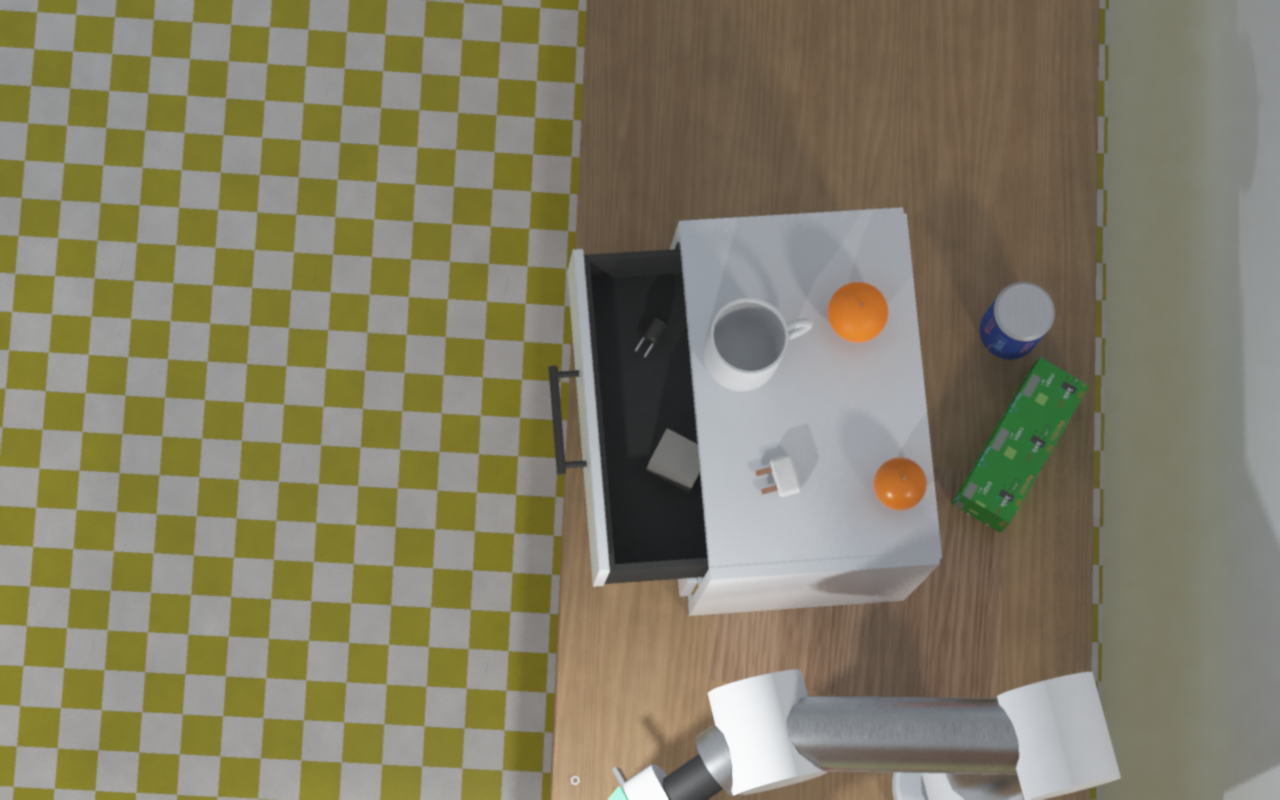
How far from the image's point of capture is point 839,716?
372.5cm

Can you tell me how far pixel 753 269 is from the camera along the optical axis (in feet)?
12.883

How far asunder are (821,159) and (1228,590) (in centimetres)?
73.2

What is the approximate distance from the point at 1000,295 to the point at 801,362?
1.086 feet

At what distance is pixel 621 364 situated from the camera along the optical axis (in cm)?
401.6

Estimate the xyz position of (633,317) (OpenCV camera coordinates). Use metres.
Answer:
(-0.008, -0.098, 4.030)

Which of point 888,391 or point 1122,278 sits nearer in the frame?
point 888,391

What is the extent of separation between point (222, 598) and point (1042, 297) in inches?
50.87

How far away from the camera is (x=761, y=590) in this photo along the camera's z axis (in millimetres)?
3952

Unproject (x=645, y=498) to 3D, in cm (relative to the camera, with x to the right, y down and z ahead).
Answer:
(0.6, 11.6, 398.4)

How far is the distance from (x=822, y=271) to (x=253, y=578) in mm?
1162

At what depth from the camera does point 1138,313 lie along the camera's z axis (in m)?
4.685

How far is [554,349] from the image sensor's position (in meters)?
4.831

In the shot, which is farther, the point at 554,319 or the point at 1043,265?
the point at 554,319

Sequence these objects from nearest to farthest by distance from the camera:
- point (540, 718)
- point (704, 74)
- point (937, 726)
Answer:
point (937, 726) → point (704, 74) → point (540, 718)

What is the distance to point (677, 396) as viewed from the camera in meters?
4.013

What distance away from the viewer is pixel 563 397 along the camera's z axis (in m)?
4.817
